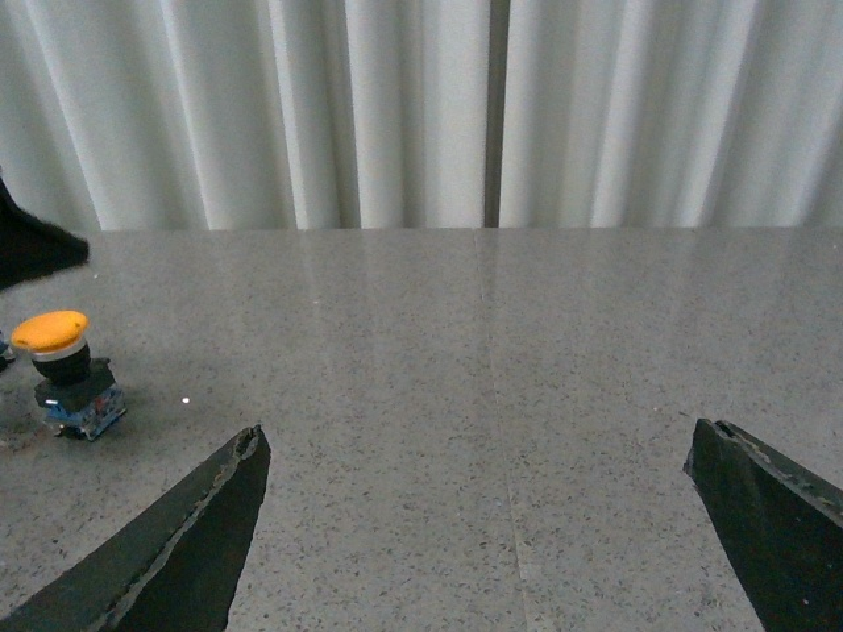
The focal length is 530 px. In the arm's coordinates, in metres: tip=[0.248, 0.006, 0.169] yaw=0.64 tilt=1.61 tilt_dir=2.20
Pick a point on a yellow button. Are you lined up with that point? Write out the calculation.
Yellow button: at (48, 332)
Spot straight below the gripper: below the image
Gap right in the image ~ -0.228 m
Gap up in the image ~ 0.187 m
Image right, in the arm's axes = (cos(yaw), sin(yaw)) = (cos(0.64), sin(0.64)) = (0.802, 0.597)
Image up, in the arm's axes = (-sin(yaw), cos(yaw)) = (-0.597, 0.802)
Move = gap right * image right + gap up * image up = -0.228 * (0.802, 0.597) + 0.187 * (-0.597, 0.802) = (-0.294, 0.014) m
New position = tip + move = (0.248, 0.006) + (-0.294, 0.014) = (-0.046, 0.020) m
Length of the move = sqrt((-0.294)**2 + 0.014**2) = 0.294 m
Lined up (within 0.02 m)? 0.294 >= 0.02, so no
